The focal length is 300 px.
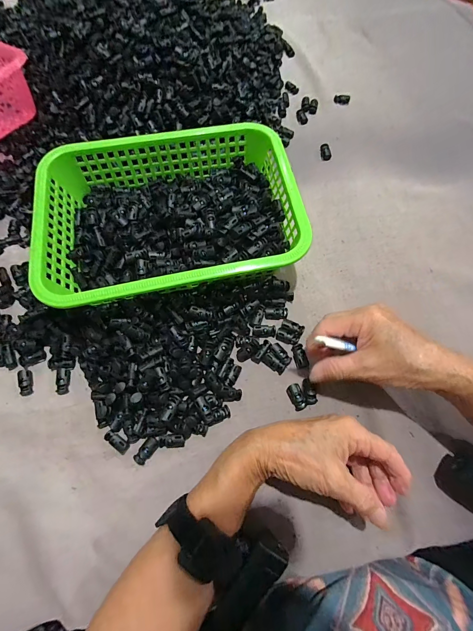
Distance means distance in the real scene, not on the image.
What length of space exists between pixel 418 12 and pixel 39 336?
0.983 meters

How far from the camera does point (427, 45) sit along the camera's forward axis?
624 millimetres

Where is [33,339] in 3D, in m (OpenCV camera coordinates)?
(-0.230, 0.027, 0.345)

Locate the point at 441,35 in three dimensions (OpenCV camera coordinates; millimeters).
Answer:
(431, -589, 642)

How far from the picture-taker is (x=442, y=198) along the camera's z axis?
1.464ft

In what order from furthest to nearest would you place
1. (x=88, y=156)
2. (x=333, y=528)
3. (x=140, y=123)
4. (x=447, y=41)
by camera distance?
1. (x=447, y=41)
2. (x=140, y=123)
3. (x=88, y=156)
4. (x=333, y=528)

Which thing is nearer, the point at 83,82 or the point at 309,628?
the point at 309,628

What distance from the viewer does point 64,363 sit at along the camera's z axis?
350 mm

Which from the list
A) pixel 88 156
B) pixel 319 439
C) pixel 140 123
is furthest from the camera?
pixel 140 123

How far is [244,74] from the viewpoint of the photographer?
51.7cm

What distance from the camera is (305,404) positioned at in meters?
0.328

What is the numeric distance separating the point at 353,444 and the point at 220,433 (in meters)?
0.134

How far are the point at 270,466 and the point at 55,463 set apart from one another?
226 millimetres

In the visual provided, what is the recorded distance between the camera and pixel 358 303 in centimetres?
38.1

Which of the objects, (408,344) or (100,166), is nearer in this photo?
(408,344)

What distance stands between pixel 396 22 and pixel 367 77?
21.4 cm

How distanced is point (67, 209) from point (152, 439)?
0.301m

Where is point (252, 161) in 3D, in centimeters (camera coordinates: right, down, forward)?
(2.3, -21.4, 42.4)

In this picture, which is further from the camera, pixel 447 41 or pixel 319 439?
pixel 447 41

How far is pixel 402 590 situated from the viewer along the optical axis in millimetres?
276

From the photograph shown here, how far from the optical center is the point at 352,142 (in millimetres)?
496

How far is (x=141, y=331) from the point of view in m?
0.337

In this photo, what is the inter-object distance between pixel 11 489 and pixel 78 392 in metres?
0.103
